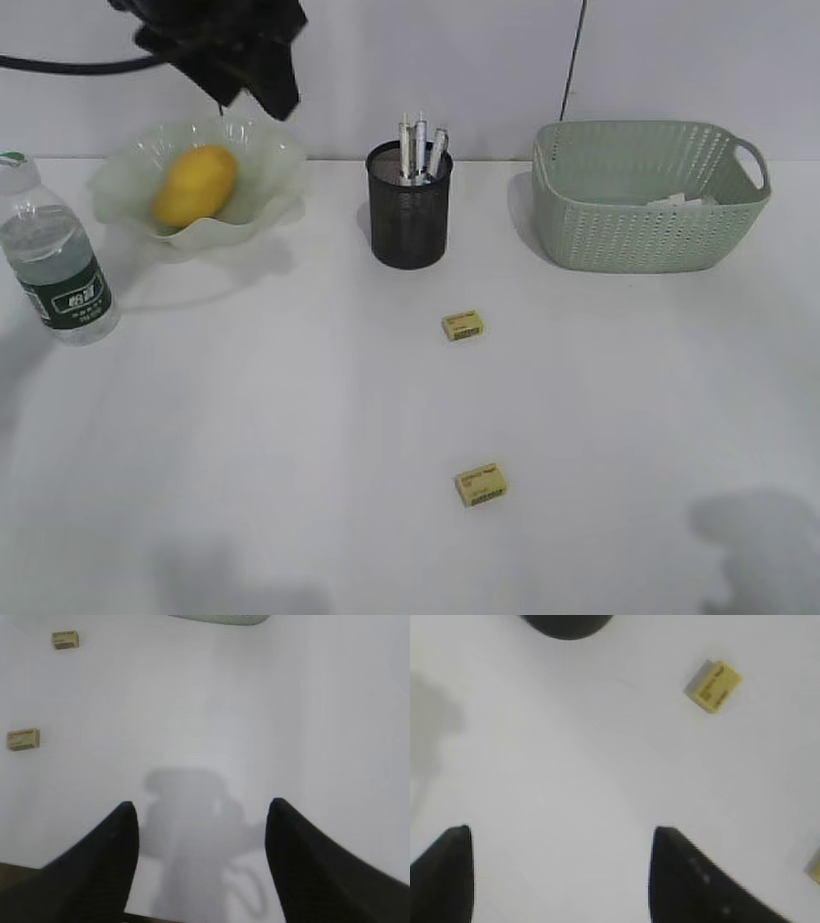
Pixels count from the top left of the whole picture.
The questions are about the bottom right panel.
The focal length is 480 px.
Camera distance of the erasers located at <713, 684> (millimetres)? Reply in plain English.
Roughly 339 mm from the viewpoint.
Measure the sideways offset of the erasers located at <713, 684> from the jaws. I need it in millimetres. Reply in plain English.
110 mm to the right to line up with the erasers located at <713, 684>.
